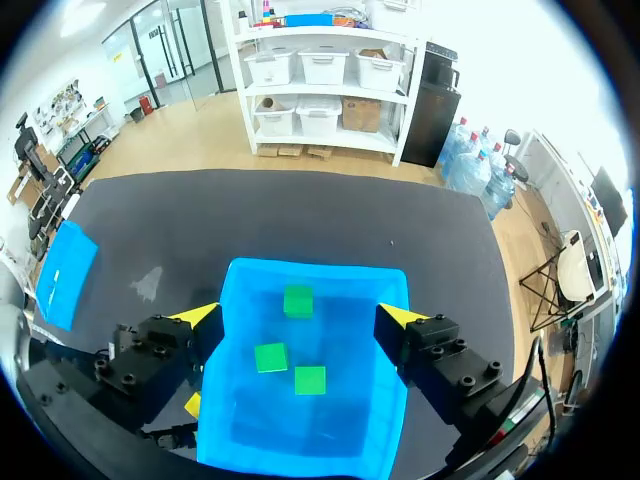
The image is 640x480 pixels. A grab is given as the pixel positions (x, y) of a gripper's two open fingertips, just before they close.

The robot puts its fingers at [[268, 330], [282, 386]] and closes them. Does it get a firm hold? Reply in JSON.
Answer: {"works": true}

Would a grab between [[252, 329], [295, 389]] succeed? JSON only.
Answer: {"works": false, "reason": "blocked"}

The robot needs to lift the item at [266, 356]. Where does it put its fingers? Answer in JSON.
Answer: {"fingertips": [[271, 339], [278, 376]]}

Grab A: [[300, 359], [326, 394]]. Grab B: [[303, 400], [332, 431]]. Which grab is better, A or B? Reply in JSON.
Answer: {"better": "A", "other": "finger_hits_object"}

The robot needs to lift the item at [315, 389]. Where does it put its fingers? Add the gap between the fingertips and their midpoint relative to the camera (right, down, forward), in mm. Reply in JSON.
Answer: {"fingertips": [[309, 402], [310, 353]], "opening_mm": 57, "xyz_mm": [3, 149, 180]}

